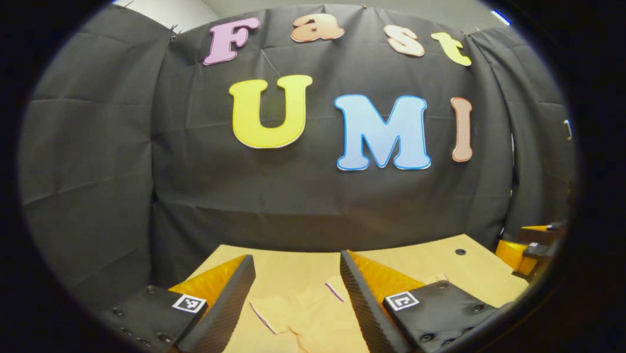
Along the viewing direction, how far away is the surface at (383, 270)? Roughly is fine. Around 11 cm.
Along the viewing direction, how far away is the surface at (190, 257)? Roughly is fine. Around 75 cm.
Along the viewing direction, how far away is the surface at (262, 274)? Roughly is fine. Around 56 cm.
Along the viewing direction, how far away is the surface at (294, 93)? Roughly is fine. Around 72 cm.
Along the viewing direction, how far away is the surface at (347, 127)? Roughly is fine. Around 70 cm.
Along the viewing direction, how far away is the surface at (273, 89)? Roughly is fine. Around 73 cm.
